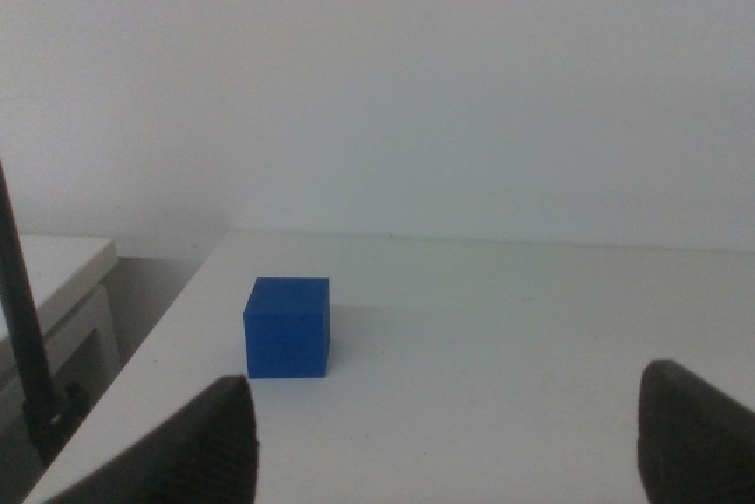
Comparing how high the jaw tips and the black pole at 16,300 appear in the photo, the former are lower.
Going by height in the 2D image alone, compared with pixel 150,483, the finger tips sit higher.
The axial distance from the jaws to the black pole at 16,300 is 12 inches.
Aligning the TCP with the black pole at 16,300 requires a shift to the left.
